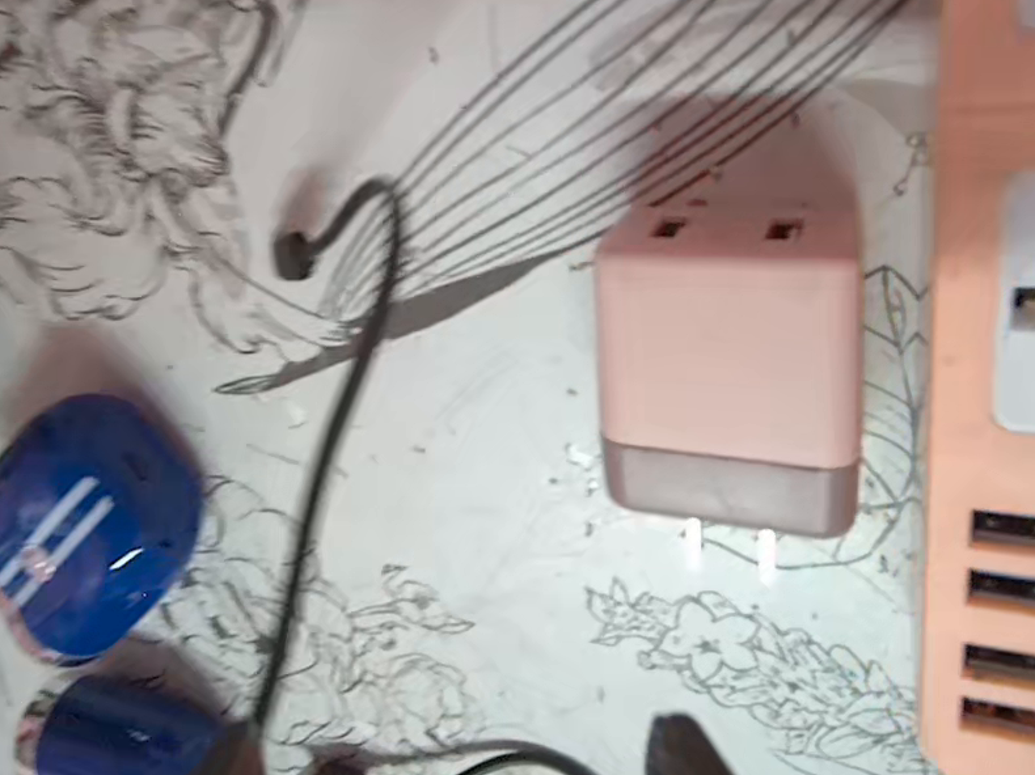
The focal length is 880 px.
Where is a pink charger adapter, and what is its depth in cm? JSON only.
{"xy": [726, 278], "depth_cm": 13.0}
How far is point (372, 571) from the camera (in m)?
0.224
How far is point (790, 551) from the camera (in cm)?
17.4
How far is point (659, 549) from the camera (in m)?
0.186
